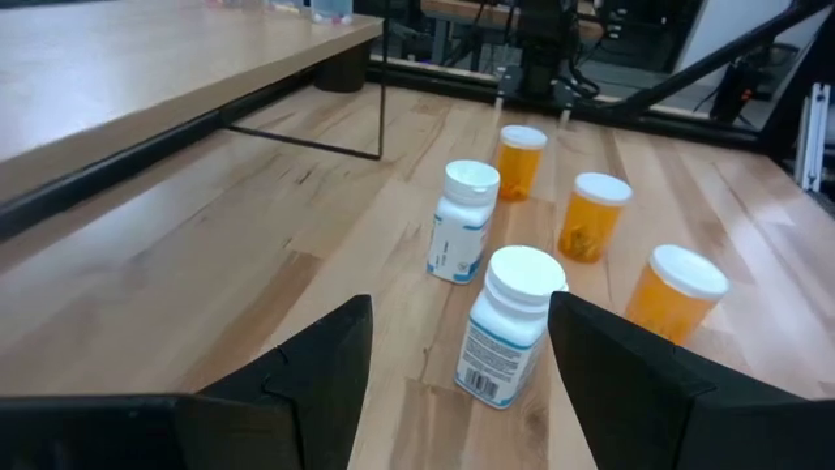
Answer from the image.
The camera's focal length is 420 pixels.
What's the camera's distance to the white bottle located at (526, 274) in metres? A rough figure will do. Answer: 0.21 meters
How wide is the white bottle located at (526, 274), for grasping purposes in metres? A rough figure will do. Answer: 0.04 meters
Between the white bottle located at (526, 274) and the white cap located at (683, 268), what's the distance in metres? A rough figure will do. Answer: 0.11 meters
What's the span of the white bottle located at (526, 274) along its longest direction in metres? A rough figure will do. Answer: 0.09 meters
